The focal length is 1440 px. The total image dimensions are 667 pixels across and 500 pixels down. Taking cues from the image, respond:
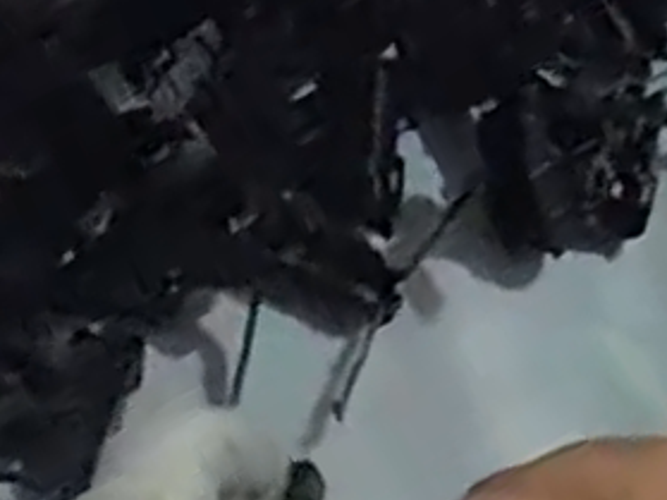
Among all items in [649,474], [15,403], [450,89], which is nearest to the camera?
[649,474]

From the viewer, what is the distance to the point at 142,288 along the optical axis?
1.322 ft

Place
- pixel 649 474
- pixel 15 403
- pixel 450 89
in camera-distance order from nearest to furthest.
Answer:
1. pixel 649 474
2. pixel 15 403
3. pixel 450 89

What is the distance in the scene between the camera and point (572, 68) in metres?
0.440

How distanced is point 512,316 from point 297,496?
0.115 meters

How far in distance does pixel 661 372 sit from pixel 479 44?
109 mm

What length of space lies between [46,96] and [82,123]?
1.5 cm

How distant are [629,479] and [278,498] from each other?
7.6 centimetres

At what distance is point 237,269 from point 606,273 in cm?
10.6

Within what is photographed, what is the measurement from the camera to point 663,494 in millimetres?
291

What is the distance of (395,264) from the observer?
41.1cm

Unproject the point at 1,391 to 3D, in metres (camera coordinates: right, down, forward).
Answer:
(-0.091, 0.039, 0.389)

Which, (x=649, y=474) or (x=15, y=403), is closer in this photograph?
(x=649, y=474)

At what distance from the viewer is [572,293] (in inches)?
16.49

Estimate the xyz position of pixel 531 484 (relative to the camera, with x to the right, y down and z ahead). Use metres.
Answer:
(0.040, 0.047, 0.292)

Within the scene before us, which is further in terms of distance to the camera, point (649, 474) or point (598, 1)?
point (598, 1)

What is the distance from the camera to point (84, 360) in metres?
0.394

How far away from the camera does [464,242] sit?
423 millimetres

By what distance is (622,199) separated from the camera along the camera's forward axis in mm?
427

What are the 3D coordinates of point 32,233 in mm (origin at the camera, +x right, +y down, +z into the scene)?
(-87, -5, 409)

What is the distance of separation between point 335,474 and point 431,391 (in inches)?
1.44

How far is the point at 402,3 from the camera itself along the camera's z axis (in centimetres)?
42.8

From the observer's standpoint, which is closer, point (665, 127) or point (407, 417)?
point (407, 417)
